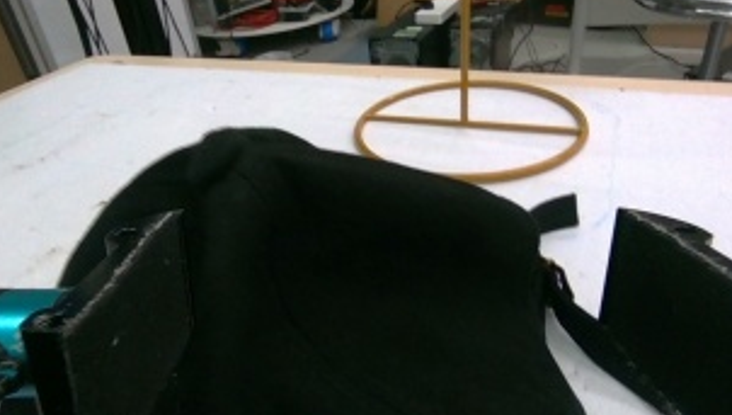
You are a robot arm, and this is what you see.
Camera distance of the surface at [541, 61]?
84.3 inches
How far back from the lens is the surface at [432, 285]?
6.0 inches
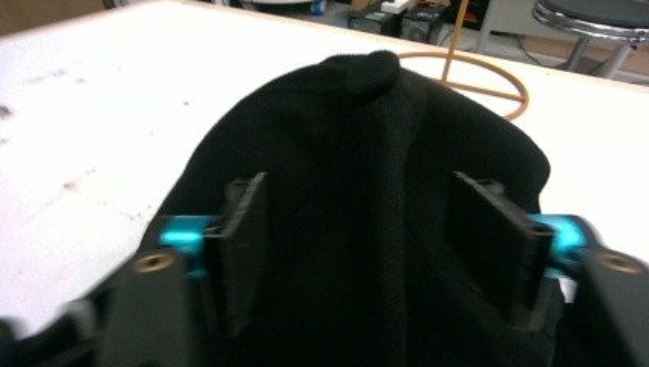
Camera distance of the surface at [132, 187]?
8.5 inches
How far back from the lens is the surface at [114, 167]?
9.1 inches
